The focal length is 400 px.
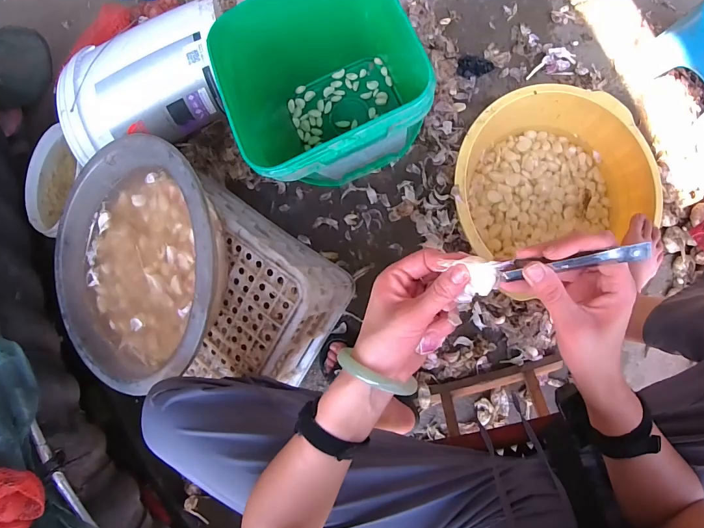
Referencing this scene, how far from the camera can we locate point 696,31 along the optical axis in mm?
474

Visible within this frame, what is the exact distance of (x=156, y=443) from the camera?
40.6 cm

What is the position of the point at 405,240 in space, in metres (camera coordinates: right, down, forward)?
(0.111, -0.048, 0.818)

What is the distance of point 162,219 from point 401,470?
491 millimetres

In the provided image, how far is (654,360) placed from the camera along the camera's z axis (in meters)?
0.697

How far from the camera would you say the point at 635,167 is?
585 mm

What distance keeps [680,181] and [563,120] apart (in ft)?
1.203

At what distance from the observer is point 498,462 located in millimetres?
440

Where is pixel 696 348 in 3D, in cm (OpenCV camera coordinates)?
(38.3, 10.5, 32.2)

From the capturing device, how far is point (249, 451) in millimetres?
395

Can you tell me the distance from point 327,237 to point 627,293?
67.9 centimetres

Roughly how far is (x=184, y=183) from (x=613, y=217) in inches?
30.58

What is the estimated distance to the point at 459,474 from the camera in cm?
43.3

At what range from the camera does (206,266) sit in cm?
46.6

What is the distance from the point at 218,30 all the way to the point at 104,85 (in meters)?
0.339

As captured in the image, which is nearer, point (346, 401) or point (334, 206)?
point (346, 401)

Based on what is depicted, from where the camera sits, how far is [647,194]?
565 mm

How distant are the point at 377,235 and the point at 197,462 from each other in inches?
22.70

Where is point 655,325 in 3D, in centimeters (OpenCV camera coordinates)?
(38.1, 8.6, 39.8)
